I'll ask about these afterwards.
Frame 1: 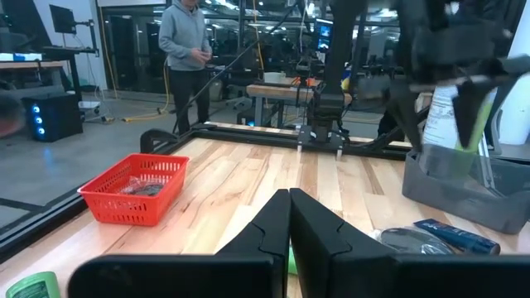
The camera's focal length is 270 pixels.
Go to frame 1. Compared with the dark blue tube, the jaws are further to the left in the image.
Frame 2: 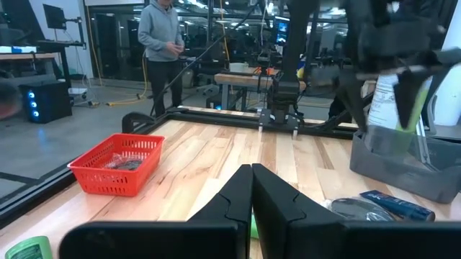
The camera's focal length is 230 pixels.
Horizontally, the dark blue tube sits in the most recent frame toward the right.
